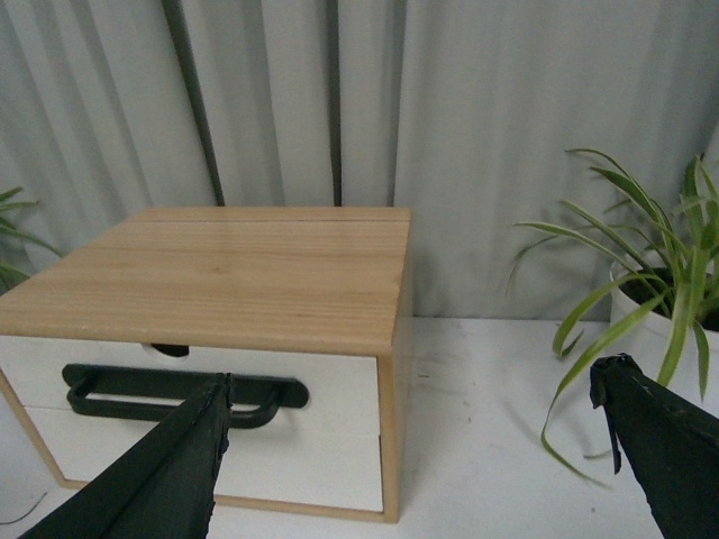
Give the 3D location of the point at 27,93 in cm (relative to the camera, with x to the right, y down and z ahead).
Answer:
(-44.2, -24.1, 58.9)

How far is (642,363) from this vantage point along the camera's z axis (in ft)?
1.63

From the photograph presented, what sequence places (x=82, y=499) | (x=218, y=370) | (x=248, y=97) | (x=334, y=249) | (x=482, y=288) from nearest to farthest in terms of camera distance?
(x=82, y=499) → (x=218, y=370) → (x=334, y=249) → (x=248, y=97) → (x=482, y=288)

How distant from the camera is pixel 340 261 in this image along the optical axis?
42.1 cm

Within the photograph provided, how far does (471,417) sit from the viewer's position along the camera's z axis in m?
0.52

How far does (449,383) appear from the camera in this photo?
57.5cm

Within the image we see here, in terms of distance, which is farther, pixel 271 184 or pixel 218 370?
pixel 271 184

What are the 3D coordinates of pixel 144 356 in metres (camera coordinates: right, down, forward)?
(-0.169, 0.064, 0.348)

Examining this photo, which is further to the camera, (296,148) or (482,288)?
(482,288)

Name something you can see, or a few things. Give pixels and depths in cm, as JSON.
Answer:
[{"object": "drawer", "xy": [337, 387], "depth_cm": 33.1}]

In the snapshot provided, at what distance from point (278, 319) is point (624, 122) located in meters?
0.45

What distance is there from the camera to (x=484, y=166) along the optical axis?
21.76 inches

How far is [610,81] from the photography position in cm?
48.5

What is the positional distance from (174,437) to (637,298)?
1.802 feet

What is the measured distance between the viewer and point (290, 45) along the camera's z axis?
486 mm

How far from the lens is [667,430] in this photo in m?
0.08

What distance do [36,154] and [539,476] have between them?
0.77 m

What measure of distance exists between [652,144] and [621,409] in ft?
1.79
